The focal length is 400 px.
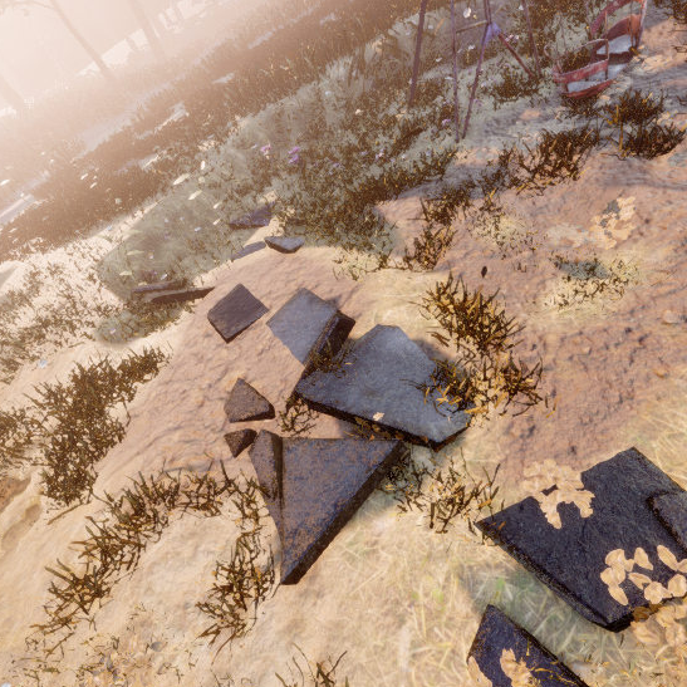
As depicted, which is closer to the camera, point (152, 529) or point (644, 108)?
point (152, 529)

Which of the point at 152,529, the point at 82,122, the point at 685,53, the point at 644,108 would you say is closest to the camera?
the point at 152,529

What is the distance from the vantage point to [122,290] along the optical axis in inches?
433

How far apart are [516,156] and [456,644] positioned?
8699 millimetres

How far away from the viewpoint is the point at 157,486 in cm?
580

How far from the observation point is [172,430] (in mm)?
6754

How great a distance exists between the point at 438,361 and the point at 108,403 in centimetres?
669

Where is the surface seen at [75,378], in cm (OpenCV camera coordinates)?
(-557, 74, 856)

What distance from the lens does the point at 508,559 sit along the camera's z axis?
3.73 meters

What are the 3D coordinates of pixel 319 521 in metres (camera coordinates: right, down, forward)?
(-0.25, 1.96, 4.37)

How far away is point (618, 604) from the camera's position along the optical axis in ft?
10.2

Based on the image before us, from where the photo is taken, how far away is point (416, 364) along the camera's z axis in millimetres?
5673

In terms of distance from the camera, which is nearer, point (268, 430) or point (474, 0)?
point (268, 430)

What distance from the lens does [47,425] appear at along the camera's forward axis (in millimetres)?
8200

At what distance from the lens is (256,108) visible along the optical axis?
51.9 feet

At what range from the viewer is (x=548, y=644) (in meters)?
3.22

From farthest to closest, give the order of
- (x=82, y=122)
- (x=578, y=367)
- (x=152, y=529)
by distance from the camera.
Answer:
(x=82, y=122) → (x=152, y=529) → (x=578, y=367)

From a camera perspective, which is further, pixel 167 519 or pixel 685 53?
pixel 685 53

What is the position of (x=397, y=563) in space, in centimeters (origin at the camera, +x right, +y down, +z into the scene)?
(57, 228, 411)

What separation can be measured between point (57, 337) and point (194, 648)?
882 cm

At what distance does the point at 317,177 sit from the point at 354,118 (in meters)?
3.71

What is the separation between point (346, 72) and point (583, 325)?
14.4 meters

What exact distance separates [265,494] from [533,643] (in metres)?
3.26
